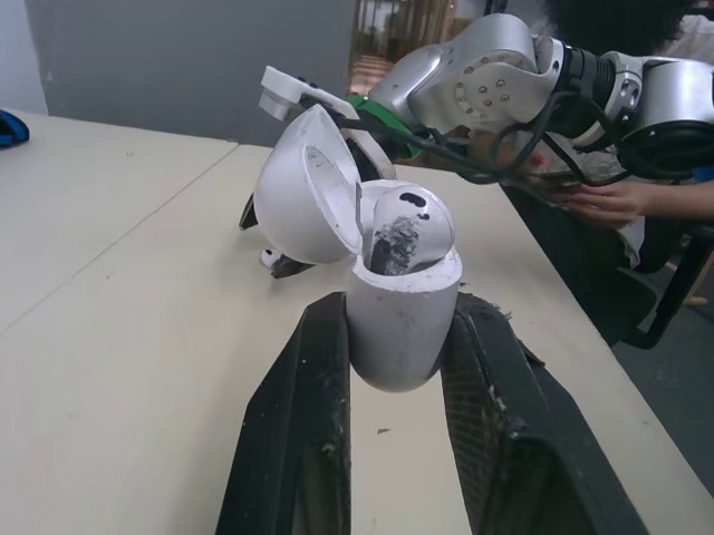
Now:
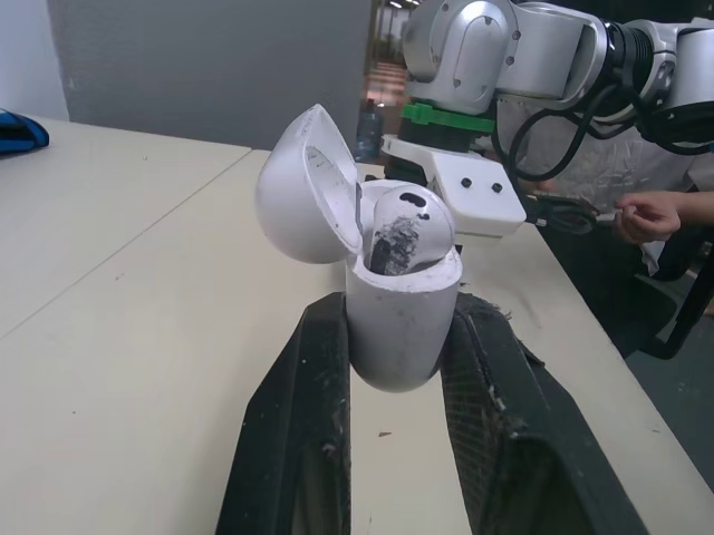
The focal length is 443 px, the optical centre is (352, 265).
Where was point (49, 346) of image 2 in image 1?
[38, 347]
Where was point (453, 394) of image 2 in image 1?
on the gripper
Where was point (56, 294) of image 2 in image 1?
[43, 294]
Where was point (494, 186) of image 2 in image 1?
moved
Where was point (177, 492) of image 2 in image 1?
[176, 491]
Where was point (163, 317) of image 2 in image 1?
[154, 316]
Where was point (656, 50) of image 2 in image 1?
moved
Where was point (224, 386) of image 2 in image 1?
[219, 384]
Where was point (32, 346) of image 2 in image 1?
[21, 347]
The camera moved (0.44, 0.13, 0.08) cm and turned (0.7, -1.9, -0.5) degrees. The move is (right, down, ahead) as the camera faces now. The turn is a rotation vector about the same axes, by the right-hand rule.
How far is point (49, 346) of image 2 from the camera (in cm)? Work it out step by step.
Same point in image 1: (38, 347)
Lens distortion: small
With the camera's turn undone = (38, 347) rotated by (-0.7, 1.9, 0.5) degrees = (58, 348)
Parallax in x = 58 - 49 = 9 px, too small to triangulate
Depth ≈ 24.3 cm
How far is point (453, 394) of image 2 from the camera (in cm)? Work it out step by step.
Same point in image 1: it moves with the camera, so can't triangulate
Depth ≈ 7.7 cm
